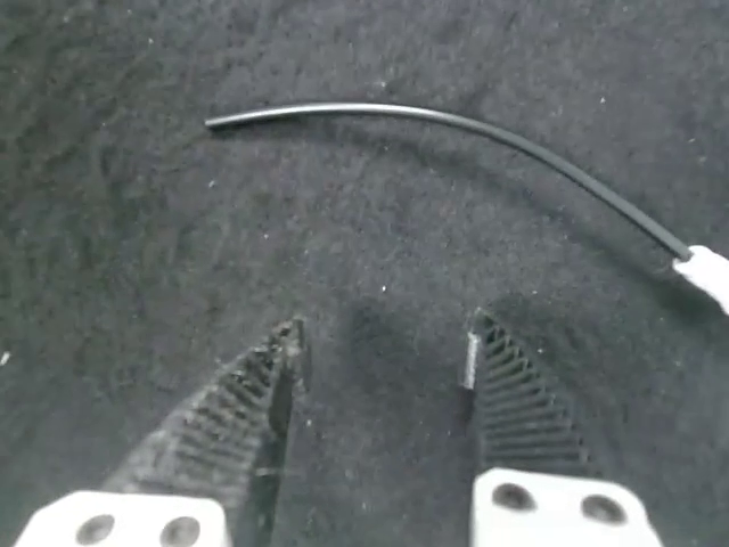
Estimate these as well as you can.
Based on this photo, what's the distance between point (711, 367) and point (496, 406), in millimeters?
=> Roughly 84mm
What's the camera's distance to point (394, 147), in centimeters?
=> Roughly 13.6cm
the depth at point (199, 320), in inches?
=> Roughly 5.4in
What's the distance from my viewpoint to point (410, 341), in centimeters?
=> Roughly 14.0cm
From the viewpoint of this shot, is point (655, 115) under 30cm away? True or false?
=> True
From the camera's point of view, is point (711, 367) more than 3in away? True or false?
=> True
